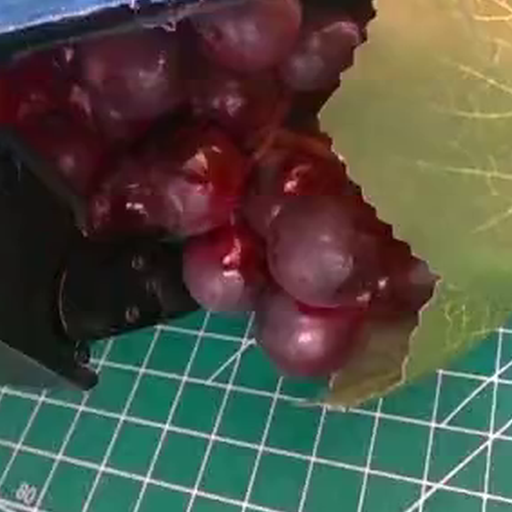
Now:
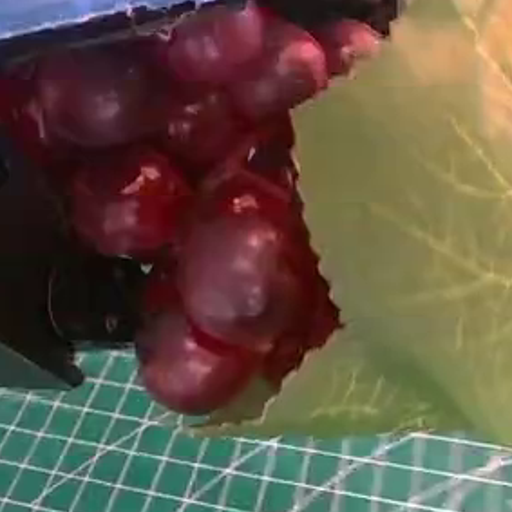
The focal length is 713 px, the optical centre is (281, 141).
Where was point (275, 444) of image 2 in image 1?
hidden
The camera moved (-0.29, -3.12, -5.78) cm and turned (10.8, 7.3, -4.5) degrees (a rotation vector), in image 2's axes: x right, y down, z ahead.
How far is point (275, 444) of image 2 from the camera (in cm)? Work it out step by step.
In image 1: hidden, so can't triangulate
Depth ~ 19.7 cm
